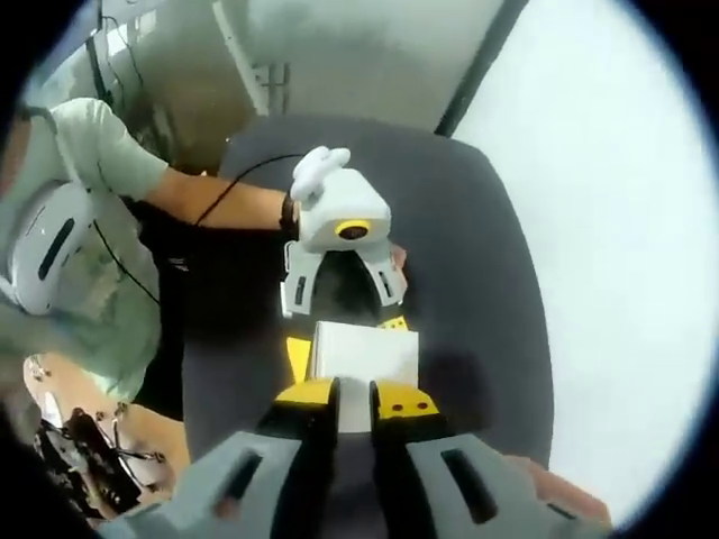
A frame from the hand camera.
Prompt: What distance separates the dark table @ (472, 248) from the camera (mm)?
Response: ~423 millimetres

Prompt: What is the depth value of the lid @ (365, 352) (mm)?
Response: ~130 millimetres

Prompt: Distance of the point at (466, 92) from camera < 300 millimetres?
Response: No

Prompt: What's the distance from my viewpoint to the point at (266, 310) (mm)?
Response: ~304 millimetres

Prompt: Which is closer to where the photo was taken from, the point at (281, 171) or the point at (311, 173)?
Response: The point at (311, 173)

